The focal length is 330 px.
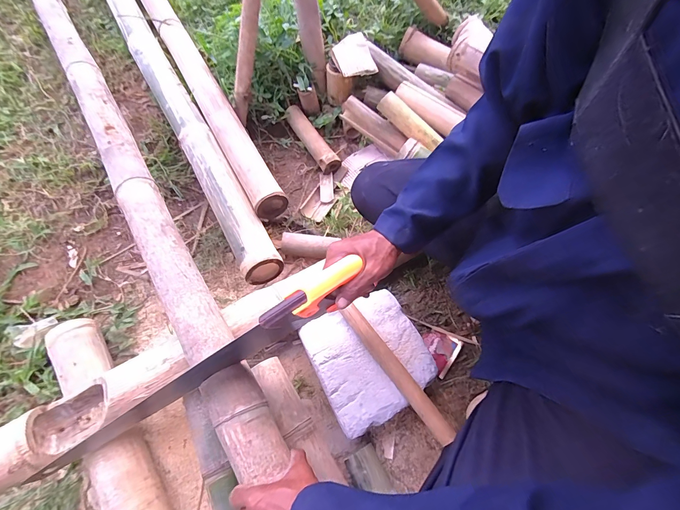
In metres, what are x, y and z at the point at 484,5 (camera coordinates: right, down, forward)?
(0.419, -0.722, 0.947)

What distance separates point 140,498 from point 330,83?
3.156 feet

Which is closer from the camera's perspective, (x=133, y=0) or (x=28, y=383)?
(x=28, y=383)

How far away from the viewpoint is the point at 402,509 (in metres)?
0.339

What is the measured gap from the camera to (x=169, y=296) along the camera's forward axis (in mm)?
517

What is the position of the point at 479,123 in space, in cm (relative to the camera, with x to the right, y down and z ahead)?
(16.3, -15.4, 38.3)

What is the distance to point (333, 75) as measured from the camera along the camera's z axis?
2.822ft

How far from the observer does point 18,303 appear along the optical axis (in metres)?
0.751

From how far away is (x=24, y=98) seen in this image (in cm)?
97.0

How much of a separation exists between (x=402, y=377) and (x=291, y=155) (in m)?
0.641

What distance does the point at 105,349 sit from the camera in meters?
0.661

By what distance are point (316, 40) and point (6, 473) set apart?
3.293ft

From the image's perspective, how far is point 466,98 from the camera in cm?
81.8

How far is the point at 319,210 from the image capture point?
2.665ft

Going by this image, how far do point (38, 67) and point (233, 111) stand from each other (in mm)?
766

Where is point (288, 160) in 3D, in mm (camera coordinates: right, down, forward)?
(-140, -261, 898)

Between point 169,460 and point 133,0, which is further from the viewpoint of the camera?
point 133,0

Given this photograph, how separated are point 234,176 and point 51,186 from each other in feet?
1.704

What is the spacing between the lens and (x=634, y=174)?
188 mm

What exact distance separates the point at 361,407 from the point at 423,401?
0.101m

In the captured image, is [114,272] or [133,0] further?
[133,0]

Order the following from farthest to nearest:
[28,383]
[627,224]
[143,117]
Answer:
1. [143,117]
2. [28,383]
3. [627,224]

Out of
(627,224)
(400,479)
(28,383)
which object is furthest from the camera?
(28,383)
